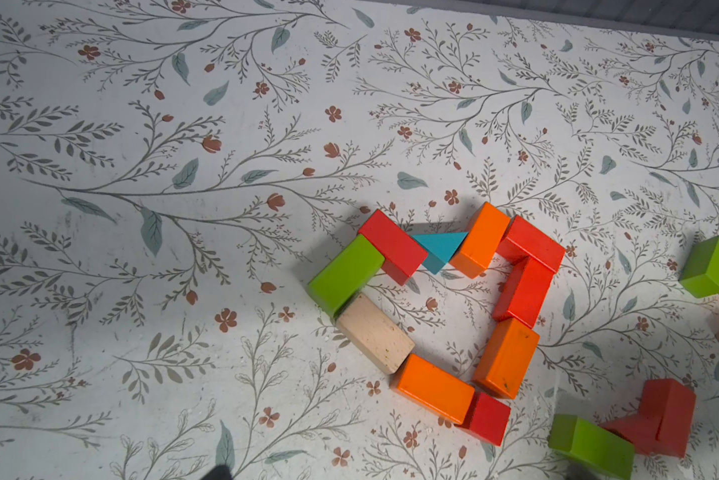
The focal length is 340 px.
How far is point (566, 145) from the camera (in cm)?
40.2
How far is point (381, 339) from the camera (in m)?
0.26
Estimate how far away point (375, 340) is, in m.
0.26
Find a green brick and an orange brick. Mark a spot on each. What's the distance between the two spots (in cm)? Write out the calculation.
Green brick: pixel (581, 442), depth ≈ 28.0 cm
Orange brick: pixel (512, 346), depth ≈ 28.8 cm
Offset in the image plane ≈ 9.2 cm
Depth offset = 28.8 - 28.0 = 0.8 cm
Straight-line distance = √(offset in the image plane² + depth offset²) = √(9.2² + 0.8²) = 9.2 cm
